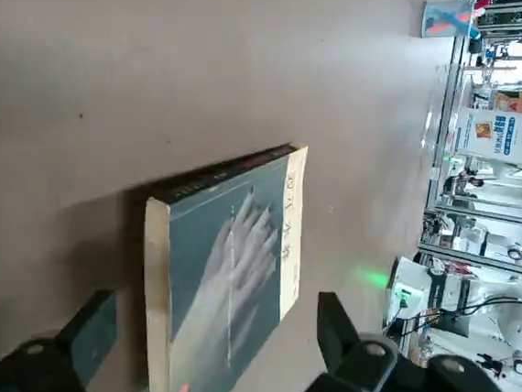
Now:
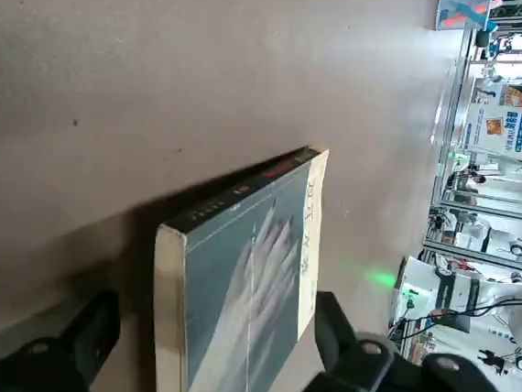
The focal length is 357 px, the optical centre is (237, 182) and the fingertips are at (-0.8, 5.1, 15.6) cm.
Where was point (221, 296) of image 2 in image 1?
[202, 264]
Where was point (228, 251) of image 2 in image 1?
[208, 225]
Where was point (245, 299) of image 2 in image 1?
[226, 271]
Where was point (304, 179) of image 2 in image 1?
[283, 172]
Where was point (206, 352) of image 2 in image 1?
[188, 311]
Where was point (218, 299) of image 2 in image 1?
[199, 266]
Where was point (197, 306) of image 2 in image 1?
[180, 269]
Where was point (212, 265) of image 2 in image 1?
[193, 235]
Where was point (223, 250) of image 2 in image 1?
[204, 224]
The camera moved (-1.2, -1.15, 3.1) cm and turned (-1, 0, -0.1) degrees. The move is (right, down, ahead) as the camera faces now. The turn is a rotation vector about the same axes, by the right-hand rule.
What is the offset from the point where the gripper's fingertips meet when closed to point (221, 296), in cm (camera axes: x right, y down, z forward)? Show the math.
In image 1: (202, 264)
Lens distortion: small
Without the rotation = (202, 264) rotated by (1, 0, 0.1) degrees = (202, 257)
Shift in y = 257 - 296 = -39 px
Pixels from centre = 257 - 182 = 75 px
Depth = (focal length * move down - pixels from centre * move ahead) / shift = (357 * (-1.15) - 75 * 3.1) / (-39) = (-410.55 - 232.5) / (-39) = -643.05 / (-39) = 16.5 cm
Right of the camera = (x - centre x) * depth / focal length = (221 - 237) * 16.5 / 357 = -0.7 cm
Down from the camera = (y - centre y) * depth / focal length = (296 - 182) * 16.5 / 357 = 5.3 cm
From the fingertips = (right, down, depth) - fingertips = (-0.7, 5.3, 16.5) - (-0.8, 5.1, 15.6) = (0.1, 0.2, 0.9) cm
Between the fingers? maybe
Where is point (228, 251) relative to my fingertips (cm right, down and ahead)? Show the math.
In image 1: (208, 225)
Lens distortion: small
Without the rotation = (208, 225) rotated by (1, 0, 0.1) degrees = (208, 219)
Shift in y = 219 - 251 = -32 px
Pixels from centre = 219 - 182 = 37 px
Depth = (focal length * move down - pixels from centre * move ahead) / shift = (357 * (-1.15) - 37 * 3.1) / (-32) = (-410.55 - 114.7) / (-32) = -525.25 / (-32) = 16.4 cm
Right of the camera = (x - centre x) * depth / focal length = (228 - 237) * 16.4 / 357 = -0.4 cm
Down from the camera = (y - centre y) * depth / focal length = (251 - 182) * 16.4 / 357 = 3.2 cm
From the fingertips = (right, down, depth) - fingertips = (-0.4, 3.2, 16.4) - (-0.8, 5.1, 15.6) = (0.4, -1.9, 0.8) cm
Between the fingers? maybe
